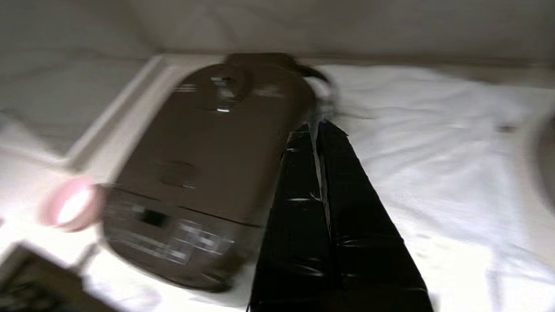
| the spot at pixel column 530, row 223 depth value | 43.3 cm |
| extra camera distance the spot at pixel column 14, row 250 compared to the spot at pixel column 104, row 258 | 13.2 cm |
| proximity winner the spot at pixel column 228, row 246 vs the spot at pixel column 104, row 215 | the spot at pixel column 228, row 246 |
